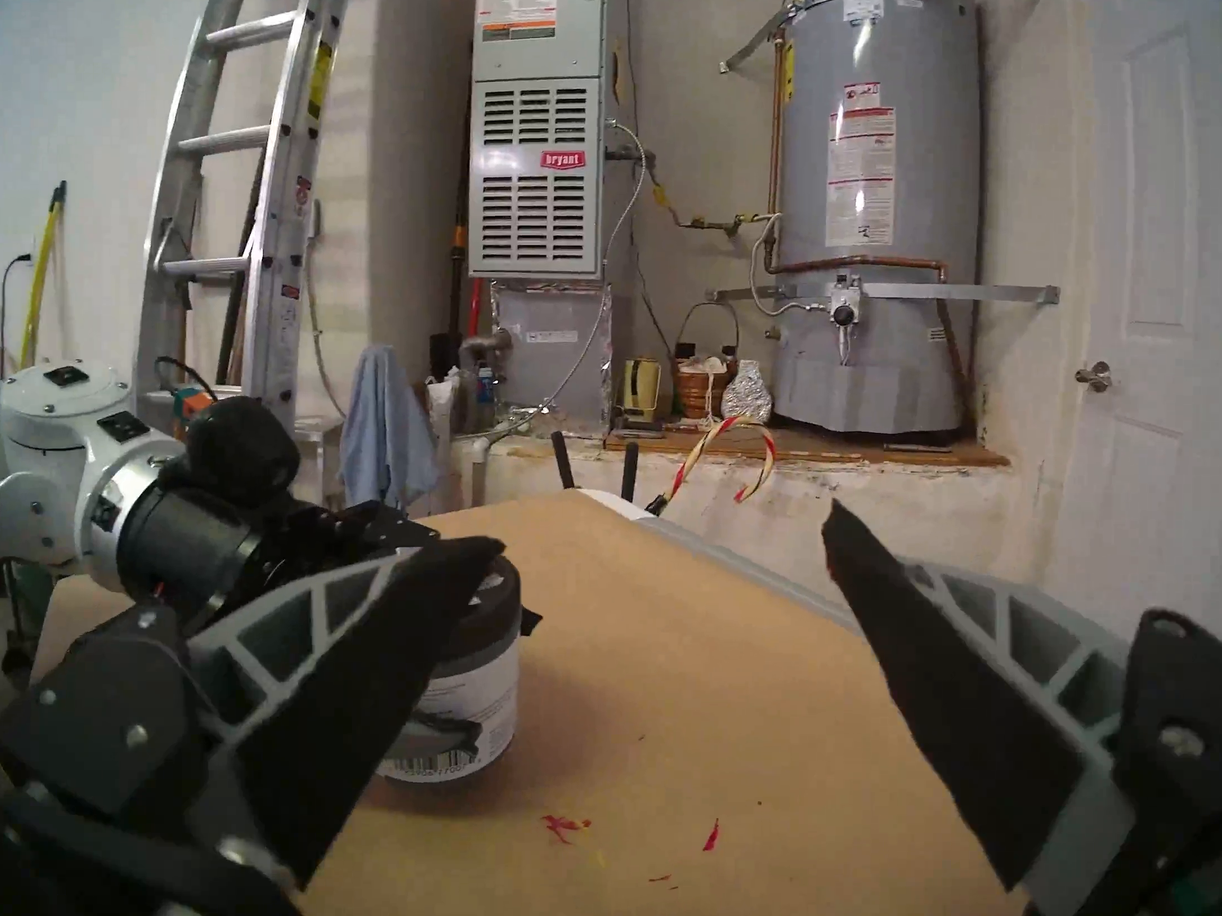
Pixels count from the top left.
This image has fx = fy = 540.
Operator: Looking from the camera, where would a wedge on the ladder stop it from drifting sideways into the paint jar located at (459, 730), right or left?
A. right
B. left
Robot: A.
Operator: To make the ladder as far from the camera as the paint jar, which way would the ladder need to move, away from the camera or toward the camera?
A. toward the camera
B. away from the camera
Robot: A.
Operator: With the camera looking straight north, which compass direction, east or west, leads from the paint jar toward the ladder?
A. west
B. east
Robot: A.
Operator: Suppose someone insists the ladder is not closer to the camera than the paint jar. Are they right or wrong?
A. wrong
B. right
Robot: B.
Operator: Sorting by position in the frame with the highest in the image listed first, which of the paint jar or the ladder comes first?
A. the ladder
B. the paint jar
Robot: A.
